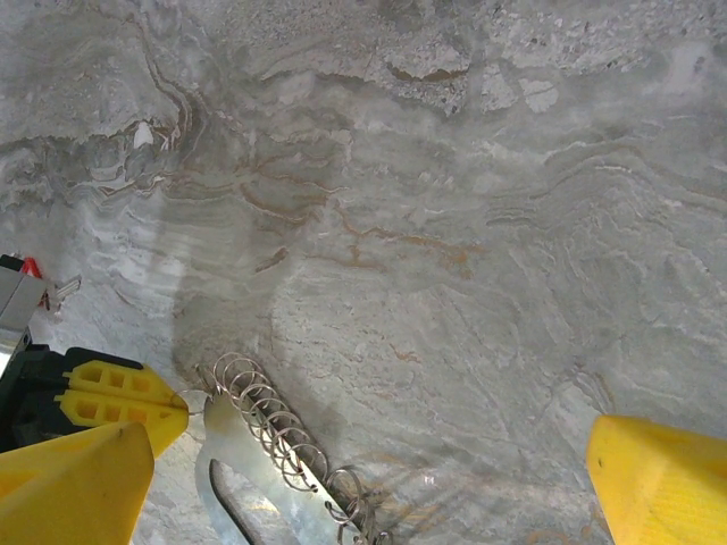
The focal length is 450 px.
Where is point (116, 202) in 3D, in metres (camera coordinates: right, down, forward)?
(-0.177, -0.050, 0.313)

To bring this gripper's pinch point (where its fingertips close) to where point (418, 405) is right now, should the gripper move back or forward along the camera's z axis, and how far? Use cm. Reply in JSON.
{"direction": "forward", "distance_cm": 9.8}

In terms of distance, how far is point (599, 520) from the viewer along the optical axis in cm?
15.4

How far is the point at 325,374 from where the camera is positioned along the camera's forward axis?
0.217 metres

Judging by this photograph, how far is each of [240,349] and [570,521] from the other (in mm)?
175

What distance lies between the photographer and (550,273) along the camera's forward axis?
0.166 metres

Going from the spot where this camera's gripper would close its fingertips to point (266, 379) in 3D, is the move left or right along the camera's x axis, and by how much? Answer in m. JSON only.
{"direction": "left", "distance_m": 0.053}

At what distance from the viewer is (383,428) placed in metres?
0.199

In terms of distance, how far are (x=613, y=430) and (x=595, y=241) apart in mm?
91

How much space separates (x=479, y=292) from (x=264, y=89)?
0.538ft

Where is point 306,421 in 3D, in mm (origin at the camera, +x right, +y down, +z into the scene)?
(-29, 74, 221)

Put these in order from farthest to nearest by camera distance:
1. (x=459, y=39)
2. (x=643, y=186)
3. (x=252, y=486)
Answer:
(x=252, y=486) > (x=459, y=39) > (x=643, y=186)

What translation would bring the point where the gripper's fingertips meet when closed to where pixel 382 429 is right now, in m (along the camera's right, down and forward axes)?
(0.007, 0.035, 0.106)

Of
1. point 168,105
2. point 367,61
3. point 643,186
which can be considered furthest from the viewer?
point 168,105

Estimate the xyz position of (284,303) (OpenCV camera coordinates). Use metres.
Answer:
(-0.042, 0.016, 0.231)

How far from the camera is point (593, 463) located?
0.094 m

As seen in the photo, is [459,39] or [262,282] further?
[262,282]

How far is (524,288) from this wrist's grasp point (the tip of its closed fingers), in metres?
0.103

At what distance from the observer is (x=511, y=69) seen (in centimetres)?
17.7

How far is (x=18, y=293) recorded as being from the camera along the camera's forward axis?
18.5cm

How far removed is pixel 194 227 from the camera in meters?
0.269

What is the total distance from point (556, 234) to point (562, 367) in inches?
1.94

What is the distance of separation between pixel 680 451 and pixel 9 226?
19.66 inches

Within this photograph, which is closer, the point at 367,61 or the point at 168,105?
the point at 367,61

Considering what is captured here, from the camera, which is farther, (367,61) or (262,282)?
(262,282)

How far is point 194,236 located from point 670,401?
0.812ft

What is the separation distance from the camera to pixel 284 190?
234 millimetres
